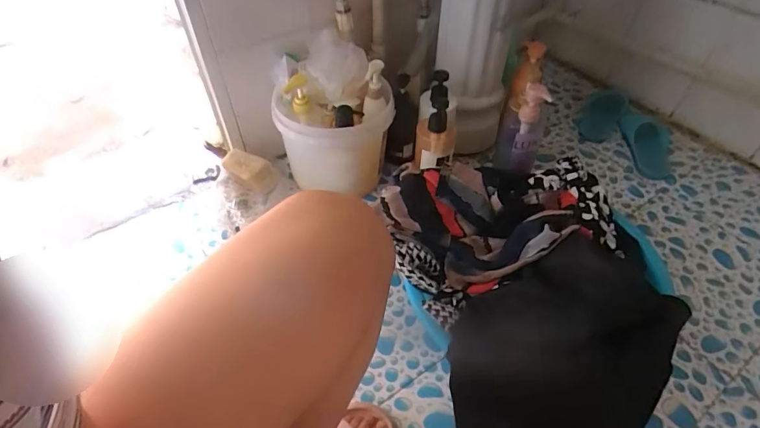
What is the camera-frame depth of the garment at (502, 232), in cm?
68.8
